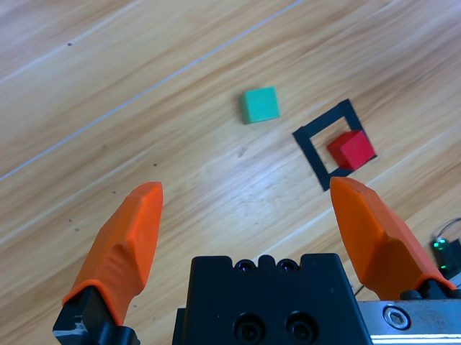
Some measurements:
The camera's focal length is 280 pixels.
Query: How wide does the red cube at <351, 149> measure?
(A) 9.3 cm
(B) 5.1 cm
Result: (B)
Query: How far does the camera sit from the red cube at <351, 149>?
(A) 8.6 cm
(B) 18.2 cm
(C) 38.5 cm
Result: (C)
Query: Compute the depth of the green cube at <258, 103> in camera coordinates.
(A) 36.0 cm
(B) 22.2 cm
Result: (A)
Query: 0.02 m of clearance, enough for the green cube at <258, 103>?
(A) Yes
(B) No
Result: (B)
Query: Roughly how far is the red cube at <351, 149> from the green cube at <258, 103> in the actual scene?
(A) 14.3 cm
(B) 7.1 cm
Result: (A)
